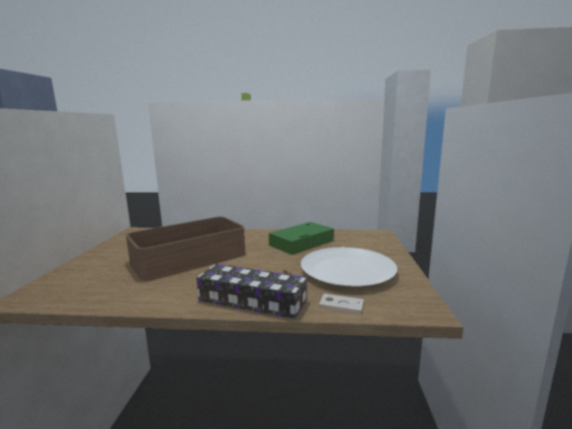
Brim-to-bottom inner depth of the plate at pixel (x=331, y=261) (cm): 2.0
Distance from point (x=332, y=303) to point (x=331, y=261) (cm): 25.6
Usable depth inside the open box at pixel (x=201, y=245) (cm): 8.7
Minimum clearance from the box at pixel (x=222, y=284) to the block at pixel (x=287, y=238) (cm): 25.9
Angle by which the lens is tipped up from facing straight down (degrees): 75
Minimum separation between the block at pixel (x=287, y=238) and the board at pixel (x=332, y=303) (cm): 28.2
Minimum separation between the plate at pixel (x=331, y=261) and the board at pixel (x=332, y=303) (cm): 3.3
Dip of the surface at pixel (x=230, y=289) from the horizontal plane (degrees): 90
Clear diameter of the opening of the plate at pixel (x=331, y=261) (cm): 26.0
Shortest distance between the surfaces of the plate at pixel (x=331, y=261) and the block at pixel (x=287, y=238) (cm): 6.9
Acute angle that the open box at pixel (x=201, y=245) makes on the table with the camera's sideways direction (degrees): 36
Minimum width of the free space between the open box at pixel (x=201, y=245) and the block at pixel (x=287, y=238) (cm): 9.8
